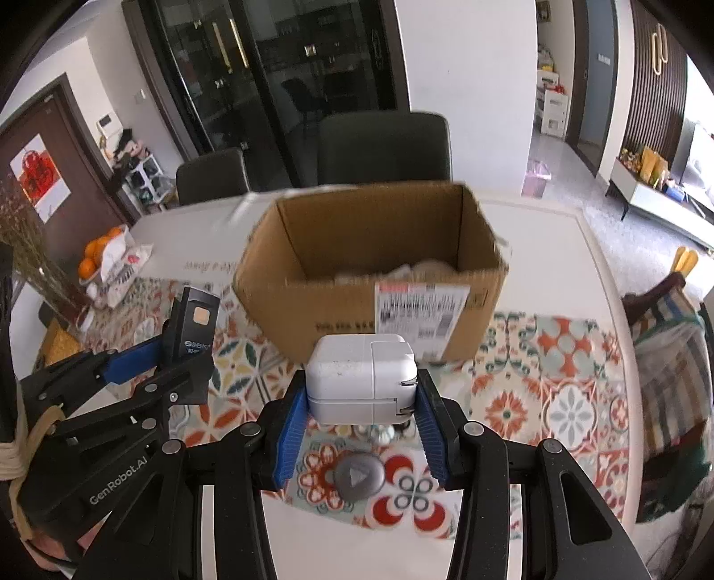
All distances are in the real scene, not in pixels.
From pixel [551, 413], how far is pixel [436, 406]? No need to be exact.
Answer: 28 cm
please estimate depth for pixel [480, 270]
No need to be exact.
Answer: 25 cm
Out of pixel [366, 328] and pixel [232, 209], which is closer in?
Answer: pixel [366, 328]
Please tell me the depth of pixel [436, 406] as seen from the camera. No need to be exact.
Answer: 8 cm
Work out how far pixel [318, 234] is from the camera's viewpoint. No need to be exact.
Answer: 35 cm
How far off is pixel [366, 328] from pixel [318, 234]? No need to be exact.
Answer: 16 cm
